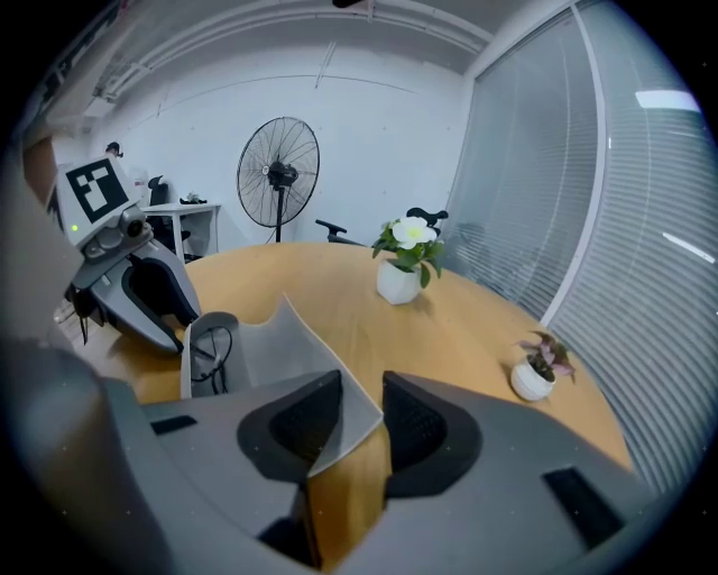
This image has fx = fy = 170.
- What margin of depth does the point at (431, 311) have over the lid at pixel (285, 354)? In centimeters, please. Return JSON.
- {"value_cm": 16}
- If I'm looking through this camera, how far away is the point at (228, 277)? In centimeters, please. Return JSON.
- {"value_cm": 25}
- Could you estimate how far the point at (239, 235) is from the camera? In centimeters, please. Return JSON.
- {"value_cm": 154}
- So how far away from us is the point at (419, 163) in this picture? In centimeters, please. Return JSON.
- {"value_cm": 119}
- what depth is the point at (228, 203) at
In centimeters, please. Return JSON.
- {"value_cm": 140}
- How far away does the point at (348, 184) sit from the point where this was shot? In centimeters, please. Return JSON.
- {"value_cm": 133}
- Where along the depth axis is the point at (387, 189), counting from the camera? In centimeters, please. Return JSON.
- {"value_cm": 131}
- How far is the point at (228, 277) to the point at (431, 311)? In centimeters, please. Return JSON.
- {"value_cm": 38}
